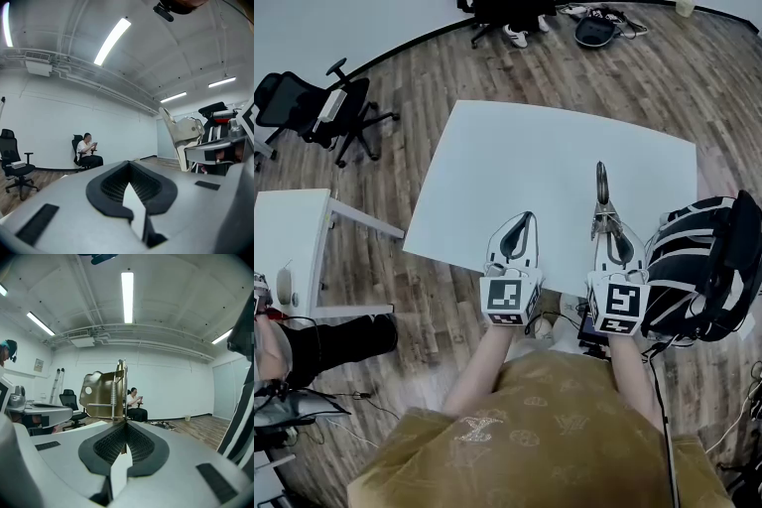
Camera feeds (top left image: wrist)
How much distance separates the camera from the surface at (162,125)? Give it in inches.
Somewhere near 165.8 inches.

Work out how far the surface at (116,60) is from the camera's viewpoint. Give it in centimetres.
208.9 centimetres or so.

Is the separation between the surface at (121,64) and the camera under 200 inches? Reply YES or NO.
YES

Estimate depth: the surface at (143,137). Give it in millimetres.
That's 3890 millimetres.

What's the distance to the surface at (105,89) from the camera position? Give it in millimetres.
Looks like 2371 millimetres.

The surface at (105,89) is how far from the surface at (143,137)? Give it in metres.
Estimated: 2.928 metres.

